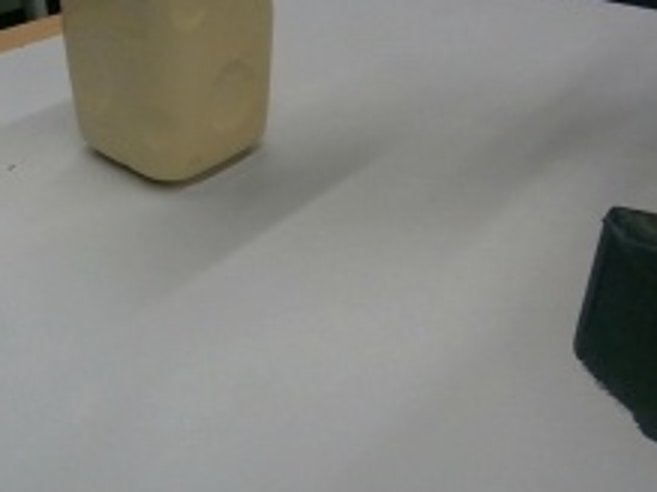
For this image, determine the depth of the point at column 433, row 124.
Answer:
39.6 cm.
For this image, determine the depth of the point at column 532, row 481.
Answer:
20.8 cm.
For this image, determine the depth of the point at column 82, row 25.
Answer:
28.2 cm.
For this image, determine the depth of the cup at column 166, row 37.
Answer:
26.5 cm.
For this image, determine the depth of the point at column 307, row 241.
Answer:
29.4 cm.
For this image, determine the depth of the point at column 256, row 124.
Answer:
33.5 cm.
